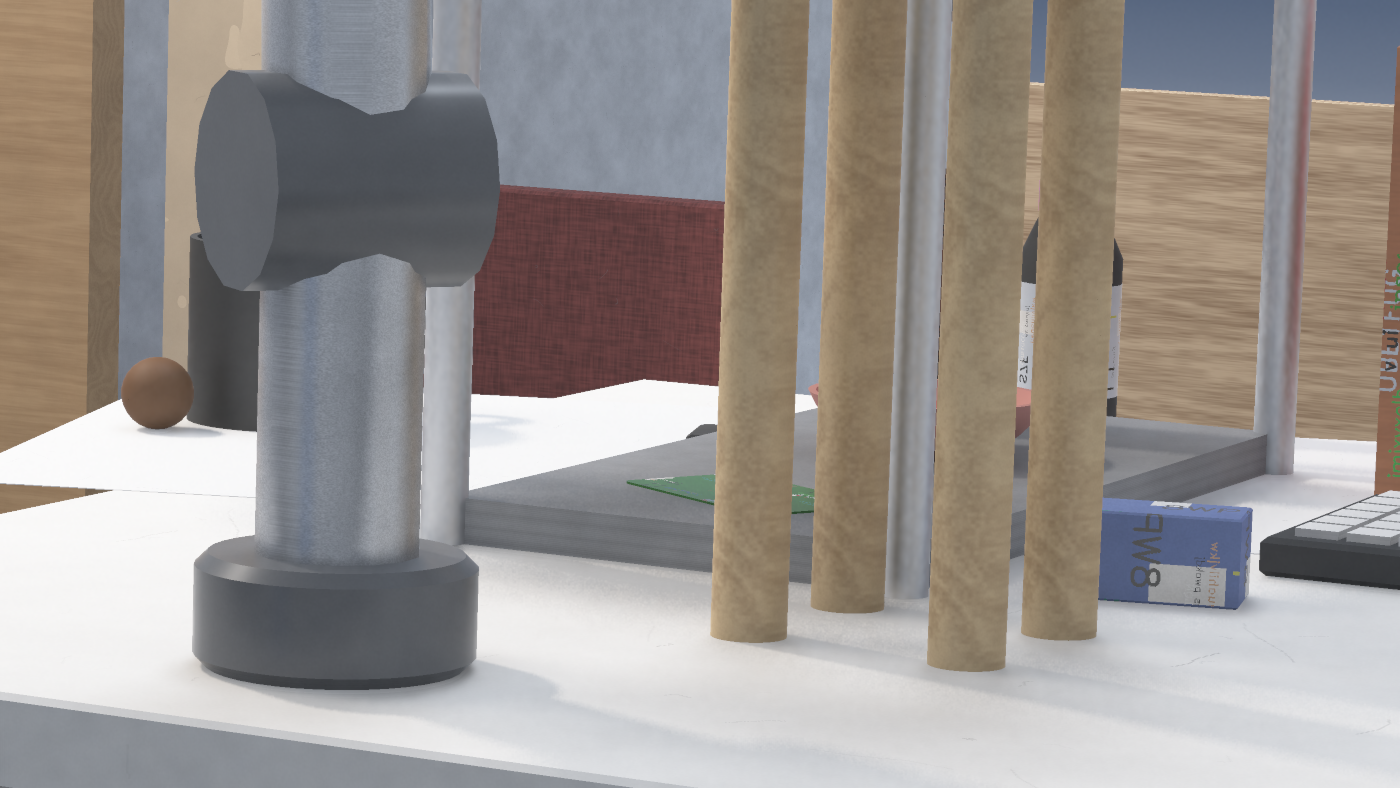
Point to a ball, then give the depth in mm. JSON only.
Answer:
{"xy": [157, 393], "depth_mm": 1914}

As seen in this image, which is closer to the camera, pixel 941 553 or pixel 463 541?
pixel 941 553

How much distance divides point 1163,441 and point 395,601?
560 millimetres

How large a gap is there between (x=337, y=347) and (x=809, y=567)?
26.7cm

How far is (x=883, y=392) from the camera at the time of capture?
1.545 metres

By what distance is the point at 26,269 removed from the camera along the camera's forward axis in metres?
3.638

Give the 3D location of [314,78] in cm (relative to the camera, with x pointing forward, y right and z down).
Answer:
(138.3, -11.4, -9.3)

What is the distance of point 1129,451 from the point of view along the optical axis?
6.038ft

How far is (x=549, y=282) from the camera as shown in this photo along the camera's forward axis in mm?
5165

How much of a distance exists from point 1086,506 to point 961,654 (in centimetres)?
8.4

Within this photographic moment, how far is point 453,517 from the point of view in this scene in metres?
1.658

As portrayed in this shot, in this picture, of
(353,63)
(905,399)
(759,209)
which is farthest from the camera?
(905,399)

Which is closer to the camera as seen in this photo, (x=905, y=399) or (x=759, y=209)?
(x=759, y=209)

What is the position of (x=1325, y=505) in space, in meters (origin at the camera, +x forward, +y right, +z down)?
(1.827, 0.244, 0.044)

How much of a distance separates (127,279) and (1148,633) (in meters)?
4.877

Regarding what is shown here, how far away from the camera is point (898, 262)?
61.73 inches

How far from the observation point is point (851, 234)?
5.035 ft

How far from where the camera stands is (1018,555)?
167.7 centimetres
